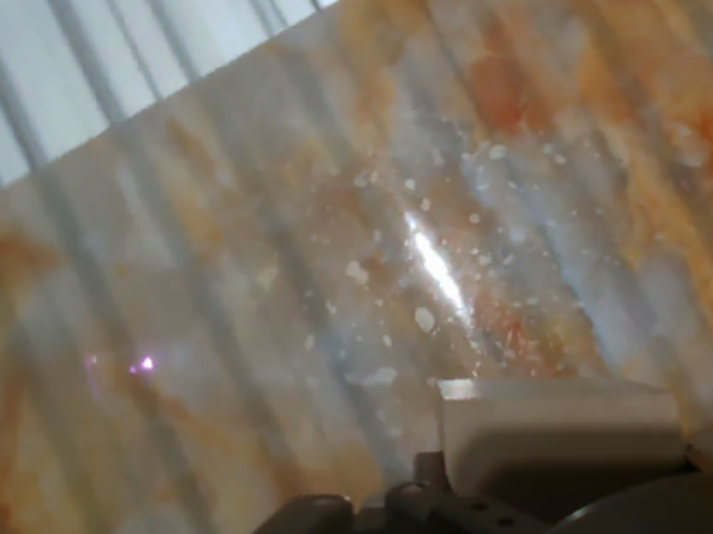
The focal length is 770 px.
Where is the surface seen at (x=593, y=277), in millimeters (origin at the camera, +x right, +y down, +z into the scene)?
(111, 5, 357)

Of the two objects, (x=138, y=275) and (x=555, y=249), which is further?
(x=138, y=275)

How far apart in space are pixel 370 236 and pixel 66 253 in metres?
0.148

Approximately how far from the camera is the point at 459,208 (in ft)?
1.211

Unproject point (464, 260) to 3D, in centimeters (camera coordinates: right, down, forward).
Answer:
(5.1, -0.3, 36.6)

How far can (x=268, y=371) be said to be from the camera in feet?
1.224

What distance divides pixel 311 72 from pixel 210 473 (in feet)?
0.650

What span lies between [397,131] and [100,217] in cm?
15.1

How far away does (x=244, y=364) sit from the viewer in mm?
375

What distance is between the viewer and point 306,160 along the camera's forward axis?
38.1 centimetres

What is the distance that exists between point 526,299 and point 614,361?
0.162 feet

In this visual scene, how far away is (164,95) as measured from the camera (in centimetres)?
39.5

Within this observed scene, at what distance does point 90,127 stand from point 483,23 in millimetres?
200

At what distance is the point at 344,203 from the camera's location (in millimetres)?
377

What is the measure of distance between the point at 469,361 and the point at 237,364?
110 mm

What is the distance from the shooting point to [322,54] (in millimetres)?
386

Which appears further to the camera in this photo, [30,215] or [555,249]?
[30,215]

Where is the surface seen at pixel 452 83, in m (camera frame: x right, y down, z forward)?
(0.047, -0.089, 0.376)

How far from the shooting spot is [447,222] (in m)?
0.369

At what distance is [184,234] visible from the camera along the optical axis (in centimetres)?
38.6
